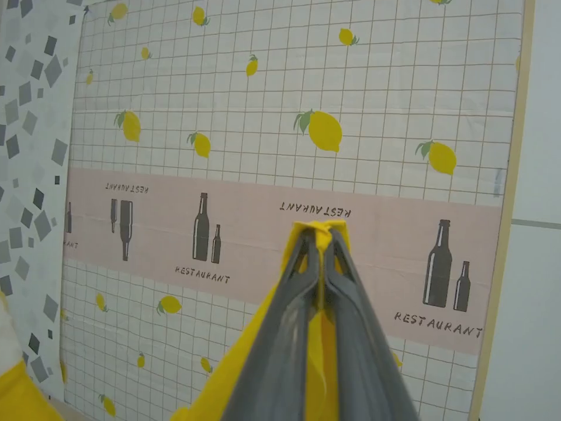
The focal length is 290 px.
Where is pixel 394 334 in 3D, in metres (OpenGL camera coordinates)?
(0.247, -0.270, -0.604)

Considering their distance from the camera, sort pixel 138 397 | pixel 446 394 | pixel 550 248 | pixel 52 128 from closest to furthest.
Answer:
pixel 446 394, pixel 550 248, pixel 138 397, pixel 52 128

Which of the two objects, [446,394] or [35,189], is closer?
[446,394]

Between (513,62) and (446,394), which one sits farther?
(446,394)

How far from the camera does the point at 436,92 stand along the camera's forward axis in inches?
22.20

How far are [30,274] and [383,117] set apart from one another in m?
1.317

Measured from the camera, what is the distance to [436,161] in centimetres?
56.5

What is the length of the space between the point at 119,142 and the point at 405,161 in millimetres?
825

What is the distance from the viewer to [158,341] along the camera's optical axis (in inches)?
34.29

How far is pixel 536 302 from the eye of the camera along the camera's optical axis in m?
0.628

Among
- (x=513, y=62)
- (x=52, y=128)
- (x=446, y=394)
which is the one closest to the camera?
(x=513, y=62)

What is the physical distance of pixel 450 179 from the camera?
555mm

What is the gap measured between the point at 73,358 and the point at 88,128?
0.780 metres

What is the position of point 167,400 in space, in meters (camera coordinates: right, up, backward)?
(-0.330, -0.557, -0.866)

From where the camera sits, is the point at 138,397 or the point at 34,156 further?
the point at 34,156

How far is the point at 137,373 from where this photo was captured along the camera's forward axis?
0.911 meters

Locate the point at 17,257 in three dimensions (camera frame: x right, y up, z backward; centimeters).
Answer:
(-98.5, -17.6, -113.9)

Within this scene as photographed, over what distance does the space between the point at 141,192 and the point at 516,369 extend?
3.636 ft

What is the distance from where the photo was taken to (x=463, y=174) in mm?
544

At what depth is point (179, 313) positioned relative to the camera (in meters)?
0.837

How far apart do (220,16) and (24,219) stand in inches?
39.82

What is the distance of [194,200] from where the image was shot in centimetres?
80.8

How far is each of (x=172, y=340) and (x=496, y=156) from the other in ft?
3.051
